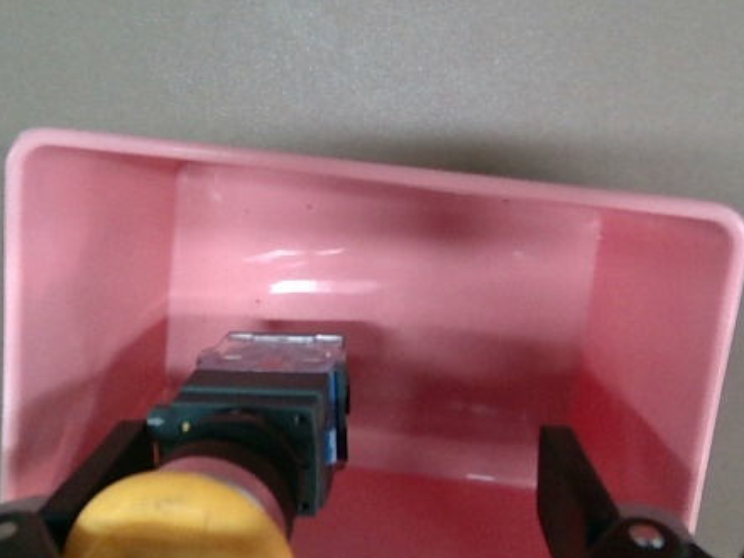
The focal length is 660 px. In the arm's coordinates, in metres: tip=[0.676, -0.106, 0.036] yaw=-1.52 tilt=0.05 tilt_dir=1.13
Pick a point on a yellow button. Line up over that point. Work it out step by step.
Yellow button: pixel (188, 550)
Going straight down, the gripper lands at: (351, 442)
Gap right in the image ≈ -0.019 m
Gap up in the image ≈ 0.011 m (as if seen from straight overhead; perspective puts the point's pixel below the landing spot)
Image right, in the arm's axes = (cos(yaw), sin(yaw)) = (cos(-1.52), sin(-1.52)) = (0.051, -0.999)
Image up, in the arm's axes = (-sin(yaw), cos(yaw)) = (0.999, 0.051)
Move = gap right × image right + gap up × image up = -0.019 × (0.051, -0.999) + 0.011 × (0.999, 0.051) = (0.010, 0.020) m
New position = tip + move = (0.676, -0.106) + (0.010, 0.020) = (0.686, -0.086) m
Length of the move = √(0.010² + 0.020²) = 0.022 m
Lined up to begin with (within 0.02 m)? 0.022 ≥ 0.02, so no
